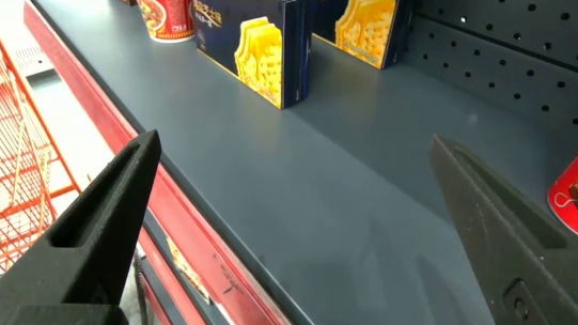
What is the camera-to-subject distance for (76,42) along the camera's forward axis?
1.449 feet

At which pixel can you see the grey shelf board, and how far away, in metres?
(359,207), 0.285 metres

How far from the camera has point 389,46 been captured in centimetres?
41.4

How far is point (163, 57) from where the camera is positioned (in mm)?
427

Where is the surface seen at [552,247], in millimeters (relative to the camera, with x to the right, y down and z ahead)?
(60, 19, 83)

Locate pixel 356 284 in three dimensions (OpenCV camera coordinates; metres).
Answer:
(0.046, 0.083, 0.245)

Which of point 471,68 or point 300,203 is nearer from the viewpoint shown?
point 300,203

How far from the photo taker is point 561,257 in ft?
0.254

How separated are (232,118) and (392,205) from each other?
0.574ft

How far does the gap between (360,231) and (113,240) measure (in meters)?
0.213

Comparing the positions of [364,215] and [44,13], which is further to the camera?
[44,13]

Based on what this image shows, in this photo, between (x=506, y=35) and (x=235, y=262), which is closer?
(x=235, y=262)

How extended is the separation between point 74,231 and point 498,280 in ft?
0.339

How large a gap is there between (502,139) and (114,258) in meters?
0.356

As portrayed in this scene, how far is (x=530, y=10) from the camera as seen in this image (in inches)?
13.02

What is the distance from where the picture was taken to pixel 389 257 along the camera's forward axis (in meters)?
0.258

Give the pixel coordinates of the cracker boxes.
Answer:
[252,36]

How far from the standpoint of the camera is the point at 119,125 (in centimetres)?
34.0

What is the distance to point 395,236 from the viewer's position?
0.269 m
